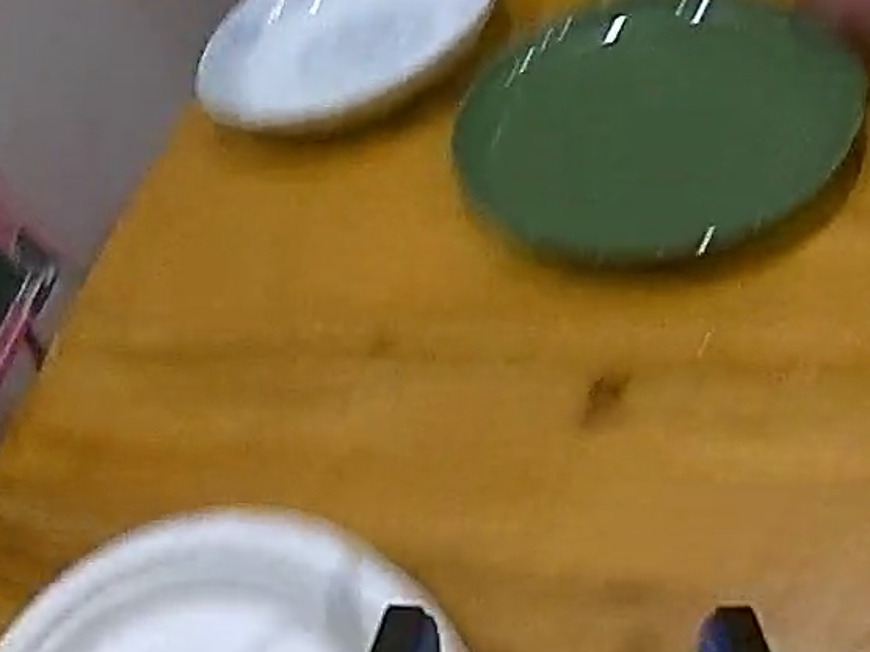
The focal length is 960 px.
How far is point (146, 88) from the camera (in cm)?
120.2
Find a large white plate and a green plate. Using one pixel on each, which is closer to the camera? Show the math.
Large white plate: pixel (348, 28), depth ≈ 51.8 cm
Green plate: pixel (671, 121), depth ≈ 40.4 cm
Depths: 40.4 < 51.8
Closer to the camera: green plate
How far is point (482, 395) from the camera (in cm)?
35.2
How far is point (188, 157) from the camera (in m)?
0.499
